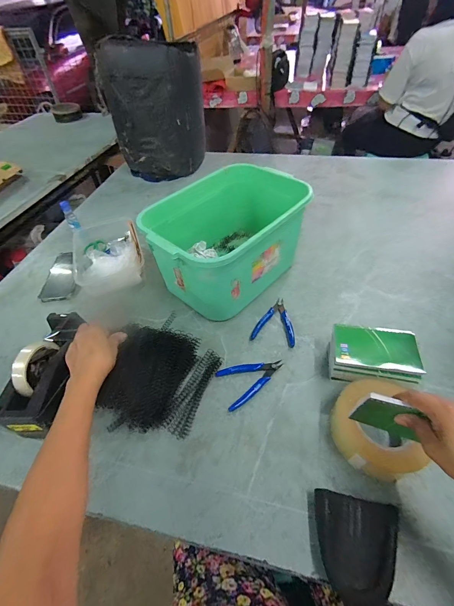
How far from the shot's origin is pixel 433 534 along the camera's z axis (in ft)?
1.246

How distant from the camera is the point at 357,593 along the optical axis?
335 mm

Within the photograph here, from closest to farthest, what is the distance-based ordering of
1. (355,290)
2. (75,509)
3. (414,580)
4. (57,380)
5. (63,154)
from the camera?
(75,509)
(414,580)
(57,380)
(355,290)
(63,154)

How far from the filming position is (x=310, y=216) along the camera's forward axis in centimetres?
89.0

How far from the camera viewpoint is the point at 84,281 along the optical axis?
67.1 cm

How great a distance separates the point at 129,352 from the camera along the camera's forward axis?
20.90 inches

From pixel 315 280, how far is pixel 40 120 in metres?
2.418

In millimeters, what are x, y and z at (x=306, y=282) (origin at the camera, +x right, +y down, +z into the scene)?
(190, -50, 686)

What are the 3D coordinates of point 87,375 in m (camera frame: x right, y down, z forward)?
(-0.194, 0.100, 0.400)

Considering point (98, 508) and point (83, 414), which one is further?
point (98, 508)

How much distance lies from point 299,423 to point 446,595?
9.61 inches

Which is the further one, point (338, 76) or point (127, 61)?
point (338, 76)

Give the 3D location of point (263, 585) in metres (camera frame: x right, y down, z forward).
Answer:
(0.058, 0.441, 0.449)

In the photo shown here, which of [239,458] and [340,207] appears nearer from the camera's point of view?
[239,458]

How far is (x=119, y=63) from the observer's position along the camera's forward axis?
850 mm

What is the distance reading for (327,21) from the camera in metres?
1.901

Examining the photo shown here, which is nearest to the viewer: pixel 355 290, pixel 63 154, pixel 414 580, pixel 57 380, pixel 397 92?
pixel 414 580

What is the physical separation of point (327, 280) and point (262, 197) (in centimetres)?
26.4

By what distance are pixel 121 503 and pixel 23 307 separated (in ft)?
1.724

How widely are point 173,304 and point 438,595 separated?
0.601 m

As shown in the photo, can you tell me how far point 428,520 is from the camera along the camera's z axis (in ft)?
1.276

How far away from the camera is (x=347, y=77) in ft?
5.850

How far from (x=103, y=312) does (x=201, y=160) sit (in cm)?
76.5
